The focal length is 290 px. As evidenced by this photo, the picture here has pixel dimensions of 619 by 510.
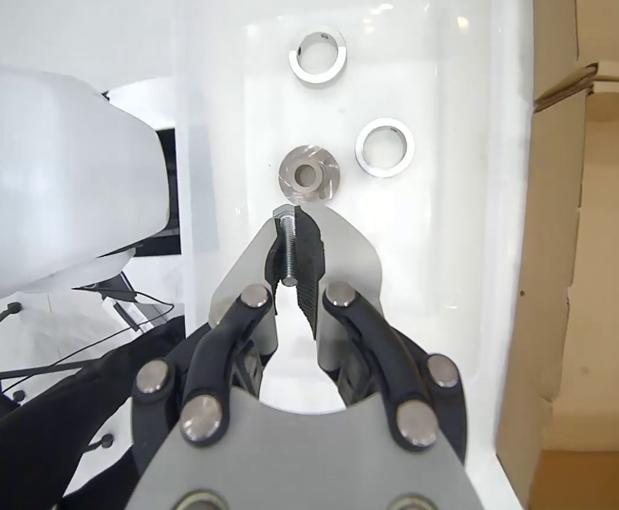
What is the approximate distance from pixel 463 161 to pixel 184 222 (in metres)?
0.226

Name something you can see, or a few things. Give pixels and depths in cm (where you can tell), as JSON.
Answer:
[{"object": "flanged bushing", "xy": [306, 175], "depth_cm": 24.1}, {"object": "threaded bolt", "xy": [287, 246]}, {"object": "clear tray", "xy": [457, 256]}]

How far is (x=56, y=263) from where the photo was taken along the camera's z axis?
24.4 centimetres

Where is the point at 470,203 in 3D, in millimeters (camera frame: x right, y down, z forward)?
(137, -44, 237)

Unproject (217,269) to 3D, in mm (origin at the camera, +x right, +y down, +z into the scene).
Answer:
(-96, 15, 293)

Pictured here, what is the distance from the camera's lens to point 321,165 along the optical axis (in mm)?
236

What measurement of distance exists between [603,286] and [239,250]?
13.15 inches

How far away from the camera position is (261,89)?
24.5 centimetres

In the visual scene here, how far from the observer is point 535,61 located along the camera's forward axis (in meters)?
0.194

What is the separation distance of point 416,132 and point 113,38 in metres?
1.131

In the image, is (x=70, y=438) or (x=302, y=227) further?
(x=70, y=438)

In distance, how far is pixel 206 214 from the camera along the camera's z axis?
285 mm

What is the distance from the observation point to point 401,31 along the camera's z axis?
0.215 m

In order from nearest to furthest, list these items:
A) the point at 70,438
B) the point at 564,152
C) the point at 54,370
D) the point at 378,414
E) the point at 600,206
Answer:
the point at 378,414 < the point at 564,152 < the point at 600,206 < the point at 70,438 < the point at 54,370

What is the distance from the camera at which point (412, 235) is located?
0.252 metres

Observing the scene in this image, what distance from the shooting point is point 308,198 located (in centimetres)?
24.7

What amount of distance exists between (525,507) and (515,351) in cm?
11.7

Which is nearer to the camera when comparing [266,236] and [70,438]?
[266,236]
